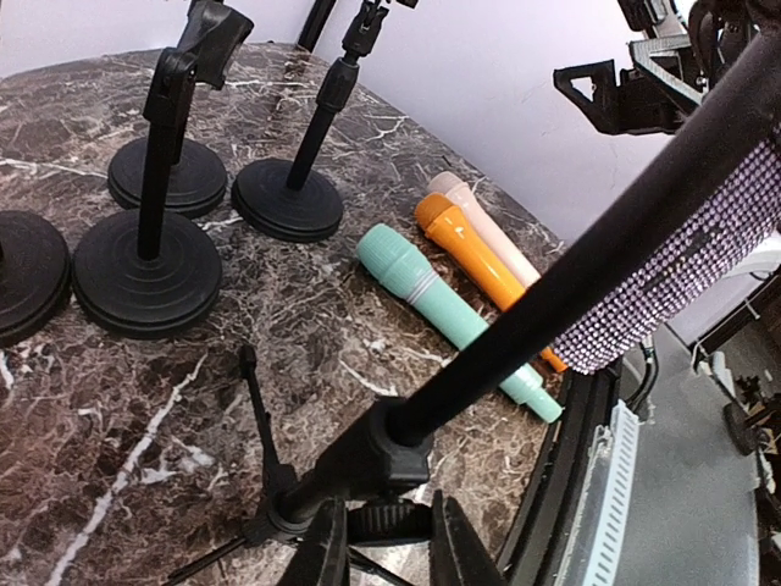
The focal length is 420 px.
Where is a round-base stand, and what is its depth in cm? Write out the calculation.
Position in the image: (308, 214)
Edges: (235, 183), (339, 221)
Size in the image = √((339 - 235)² + (221 - 183)²) = 111 px
Physical size ≈ 10.3 cm
Distance from the camera = focal length · physical size / size in the image = 420 · 10.3 / 111 = 39.0 cm
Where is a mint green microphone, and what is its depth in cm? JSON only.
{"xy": [388, 255], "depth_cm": 34.7}
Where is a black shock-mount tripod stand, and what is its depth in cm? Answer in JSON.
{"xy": [370, 469], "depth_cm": 9.3}
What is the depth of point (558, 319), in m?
0.060
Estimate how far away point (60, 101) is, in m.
0.331
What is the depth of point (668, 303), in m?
0.099
